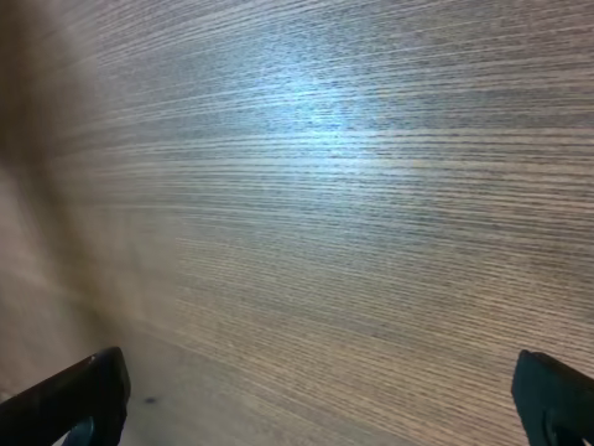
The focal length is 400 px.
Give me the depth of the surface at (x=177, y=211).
roughly 27.6cm

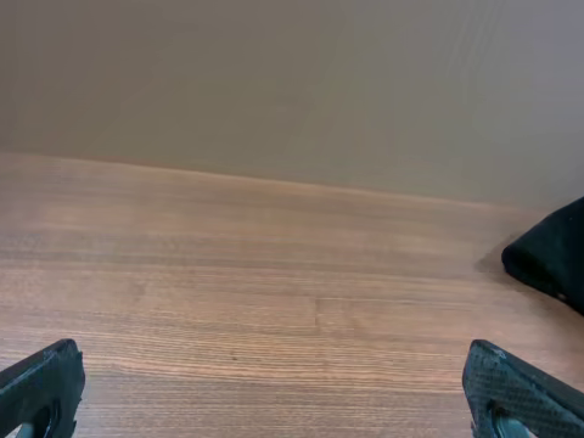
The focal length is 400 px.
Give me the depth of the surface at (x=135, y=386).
roughly 27.4cm

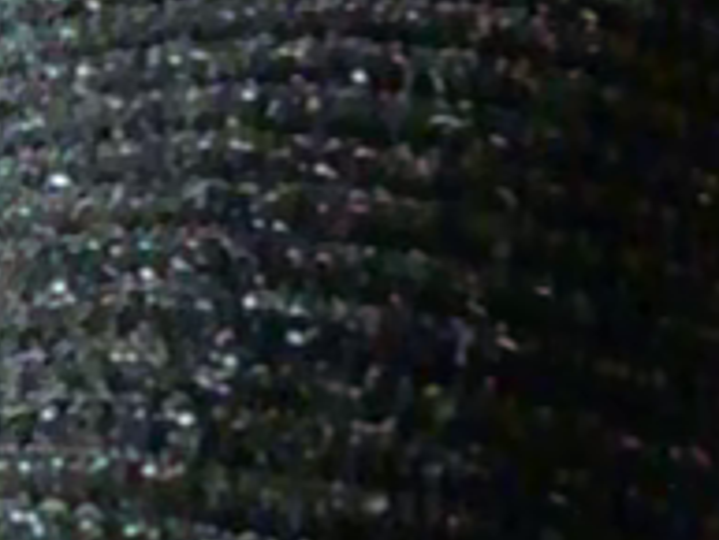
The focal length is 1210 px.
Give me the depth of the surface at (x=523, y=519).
roughly 6.4cm

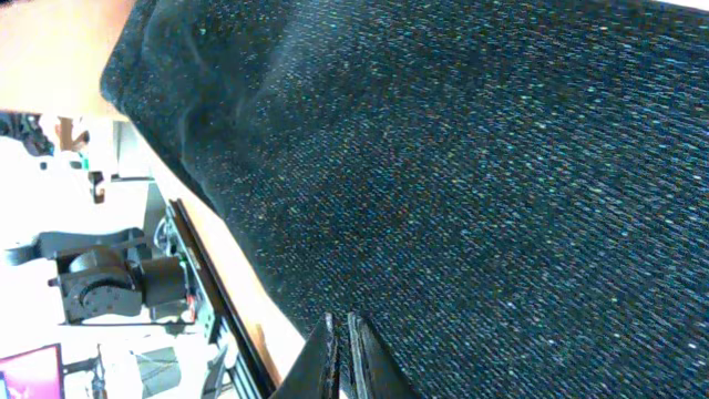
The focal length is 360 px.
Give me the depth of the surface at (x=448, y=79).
roughly 17.3cm

